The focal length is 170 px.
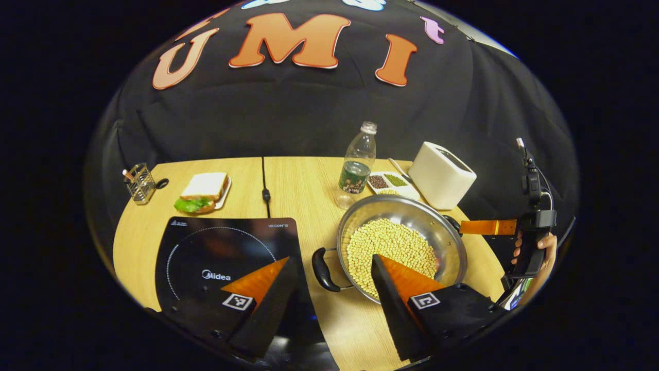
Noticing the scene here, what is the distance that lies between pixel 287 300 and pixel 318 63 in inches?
23.00

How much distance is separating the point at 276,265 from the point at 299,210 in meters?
0.25

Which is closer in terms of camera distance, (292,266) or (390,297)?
(390,297)

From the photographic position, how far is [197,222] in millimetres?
228

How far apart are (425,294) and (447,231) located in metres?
0.30

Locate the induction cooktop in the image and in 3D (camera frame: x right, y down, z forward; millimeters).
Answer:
(205, 257), at (-193, 127, 177)

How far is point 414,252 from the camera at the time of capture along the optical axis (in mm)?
284

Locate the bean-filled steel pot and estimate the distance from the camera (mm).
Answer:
(404, 242), 304 mm

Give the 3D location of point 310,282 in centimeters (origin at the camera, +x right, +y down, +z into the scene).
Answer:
(-3.1, 18.1, 22.8)

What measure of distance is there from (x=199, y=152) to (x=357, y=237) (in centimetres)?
66.1

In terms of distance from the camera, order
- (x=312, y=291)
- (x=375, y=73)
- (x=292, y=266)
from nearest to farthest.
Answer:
(x=292, y=266) → (x=312, y=291) → (x=375, y=73)

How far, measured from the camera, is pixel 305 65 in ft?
1.20

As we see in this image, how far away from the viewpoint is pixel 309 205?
39.0cm

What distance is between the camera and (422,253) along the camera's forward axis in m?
0.28

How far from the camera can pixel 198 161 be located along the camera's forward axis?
0.47 metres

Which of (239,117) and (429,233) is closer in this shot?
(429,233)

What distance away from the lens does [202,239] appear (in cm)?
20.2

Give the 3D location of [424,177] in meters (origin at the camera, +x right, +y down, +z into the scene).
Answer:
(0.303, -0.030, 0.464)

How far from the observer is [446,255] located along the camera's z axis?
254mm
